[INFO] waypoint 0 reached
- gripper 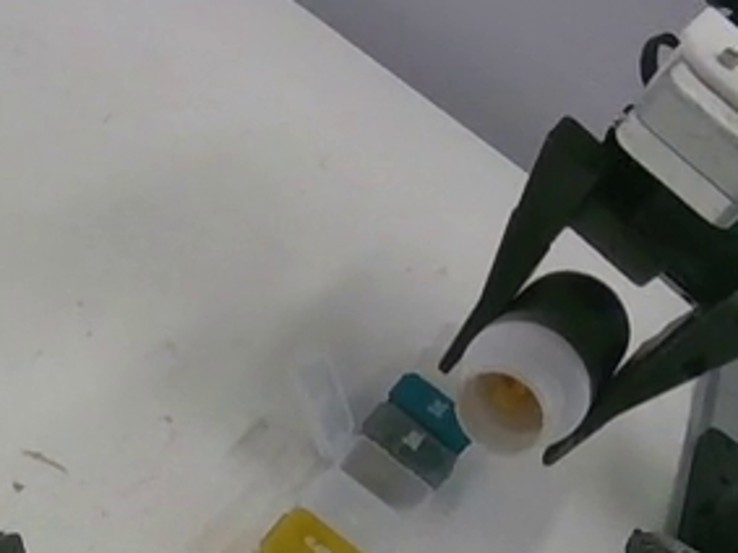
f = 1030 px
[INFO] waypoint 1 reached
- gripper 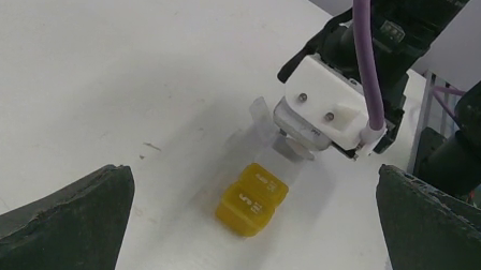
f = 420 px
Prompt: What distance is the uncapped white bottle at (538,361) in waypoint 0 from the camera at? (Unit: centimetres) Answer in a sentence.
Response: It's 36.2 centimeters away.

